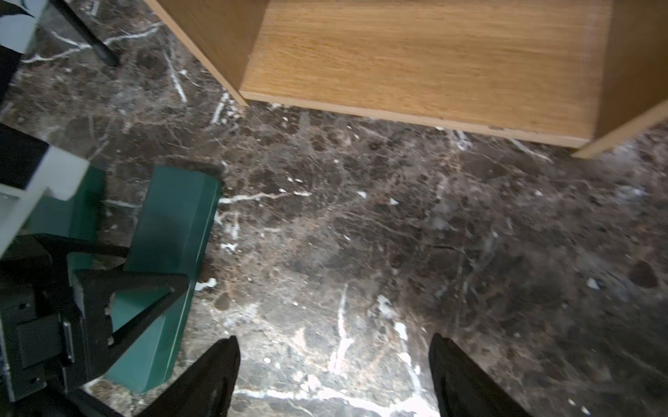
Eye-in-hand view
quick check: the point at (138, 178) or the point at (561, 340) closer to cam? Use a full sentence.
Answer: Of the point at (138, 178) and the point at (561, 340), nearest the camera position is the point at (561, 340).
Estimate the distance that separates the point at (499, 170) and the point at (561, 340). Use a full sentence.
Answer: The direct distance between the point at (499, 170) and the point at (561, 340) works out to 12.2 cm.
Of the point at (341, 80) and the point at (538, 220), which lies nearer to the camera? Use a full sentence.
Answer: The point at (341, 80) and the point at (538, 220) differ in depth, and the closer of them is the point at (538, 220).
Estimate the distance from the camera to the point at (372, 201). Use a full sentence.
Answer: From where the picture was taken, the point at (372, 201) is about 21.5 cm away.
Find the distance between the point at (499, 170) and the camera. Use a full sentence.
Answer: Relative to the camera, the point at (499, 170) sits at a depth of 19.3 cm.
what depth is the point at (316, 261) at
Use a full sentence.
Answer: The point at (316, 261) is at a depth of 21.8 cm.
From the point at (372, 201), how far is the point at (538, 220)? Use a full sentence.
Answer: The distance of the point at (372, 201) from the point at (538, 220) is about 12.8 cm.
